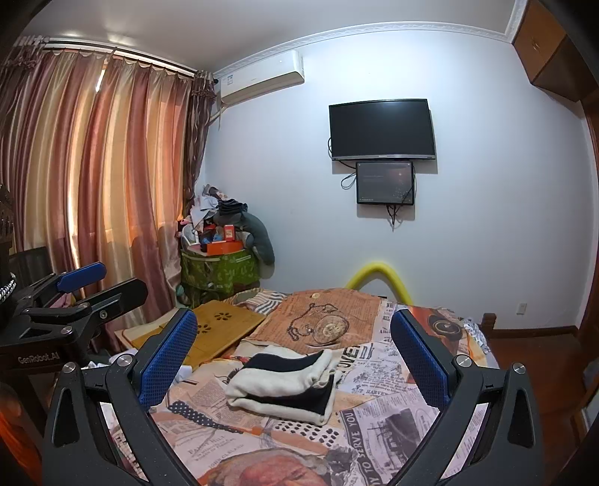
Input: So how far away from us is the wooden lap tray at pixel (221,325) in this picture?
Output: That's 2.9 ft.
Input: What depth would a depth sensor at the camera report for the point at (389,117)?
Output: 4.3 ft.
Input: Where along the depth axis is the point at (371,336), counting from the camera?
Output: About 2.3 ft.
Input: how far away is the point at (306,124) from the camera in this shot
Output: I'd estimate 5.4 ft.
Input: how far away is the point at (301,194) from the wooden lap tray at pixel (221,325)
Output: Somewhere around 4.0 ft.
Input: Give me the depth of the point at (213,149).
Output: 7.0 ft.
